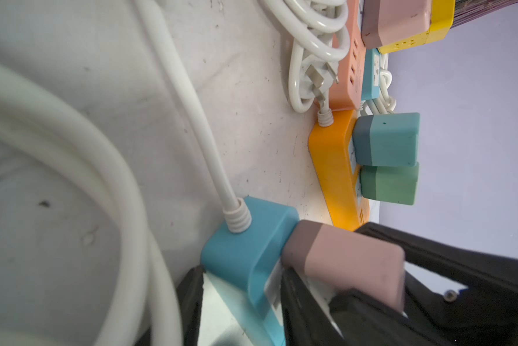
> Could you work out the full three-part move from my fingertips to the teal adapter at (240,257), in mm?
2 mm to the left / 14 mm up / 0 mm back
